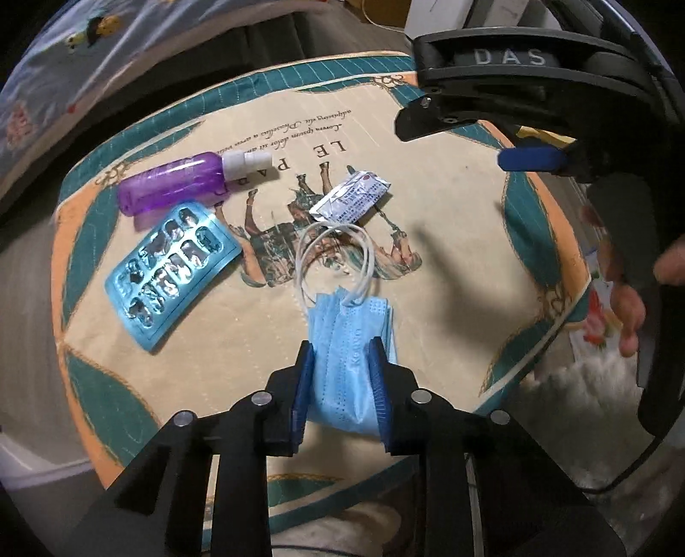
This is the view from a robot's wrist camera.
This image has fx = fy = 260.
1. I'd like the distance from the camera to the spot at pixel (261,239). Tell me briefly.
0.170 m.
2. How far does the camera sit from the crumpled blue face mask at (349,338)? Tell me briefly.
Roughly 0.134 m from the viewpoint.
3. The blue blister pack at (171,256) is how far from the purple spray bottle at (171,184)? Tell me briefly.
It comes to 0.054 m.
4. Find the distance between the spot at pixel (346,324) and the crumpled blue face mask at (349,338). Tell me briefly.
Approximately 0.009 m.
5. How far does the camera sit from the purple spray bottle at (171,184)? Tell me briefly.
About 0.149 m.
